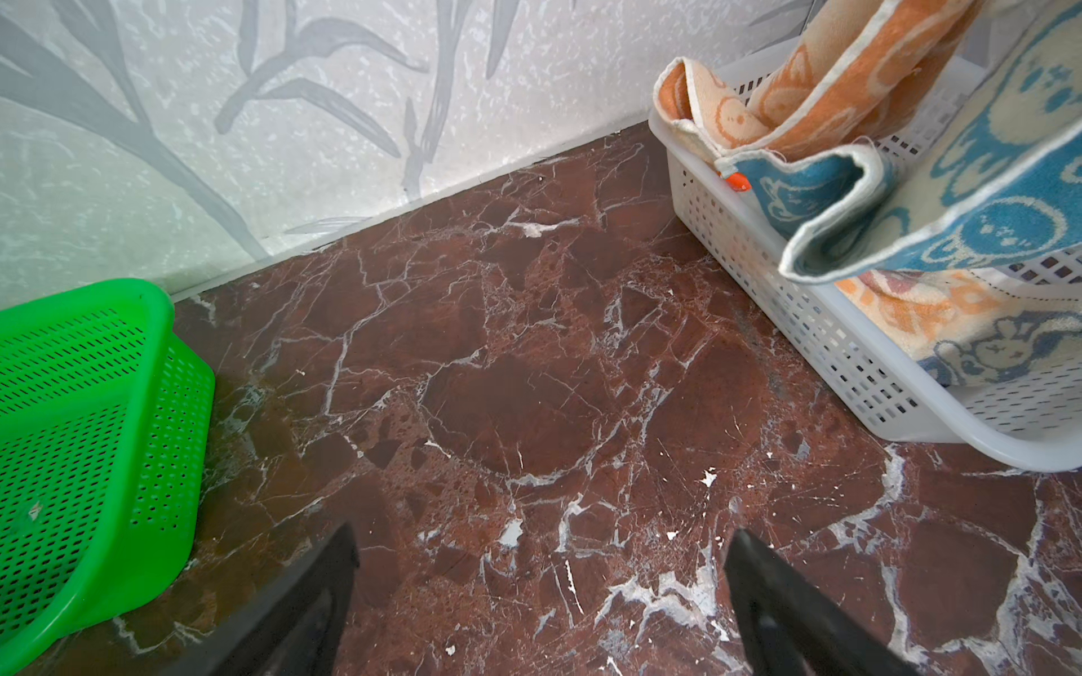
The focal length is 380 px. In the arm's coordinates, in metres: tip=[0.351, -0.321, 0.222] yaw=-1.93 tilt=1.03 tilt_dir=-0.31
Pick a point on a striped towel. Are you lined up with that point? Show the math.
Striped towel: at (965, 327)
Spot straight below the gripper: (561, 579)
Offset right in the image ≈ 0.309 m
Offset up in the image ≈ 0.146 m
Image right, in the arm's axes = (cos(yaw), sin(yaw)) = (cos(-1.93), sin(-1.93)) = (-0.352, -0.936)
Image up, in the arm's axes = (-sin(yaw), cos(yaw)) = (0.936, -0.352)
Move = offset right · image right + offset up · image up = 0.309 · (-0.352, -0.936) + 0.146 · (0.936, -0.352) = (0.028, -0.341) m
New position = tip + move = (0.351, -0.321) + (0.028, -0.341) = (0.379, -0.662) m
Distance to move = √(0.028² + (-0.341)²) = 0.342 m
Lined up (within 0.02 m)? 0.342 ≥ 0.02, so no
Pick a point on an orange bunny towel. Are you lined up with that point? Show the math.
Orange bunny towel: at (820, 88)
Spot straight below the gripper: (561, 579)
Offset right in the image ≈ 0.169 m
Offset up in the image ≈ 0.229 m
Image right, in the arm's axes = (cos(yaw), sin(yaw)) = (cos(-1.93), sin(-1.93)) = (-0.352, -0.936)
Image up, in the arm's axes = (-sin(yaw), cos(yaw)) = (0.936, -0.352)
Move = offset right · image right + offset up · image up = 0.169 · (-0.352, -0.936) + 0.229 · (0.936, -0.352) = (0.155, -0.239) m
New position = tip + move = (0.351, -0.321) + (0.155, -0.239) = (0.506, -0.560) m
Distance to move = √(0.155² + (-0.239)²) = 0.285 m
Lined up (within 0.02 m)? 0.285 ≥ 0.02, so no
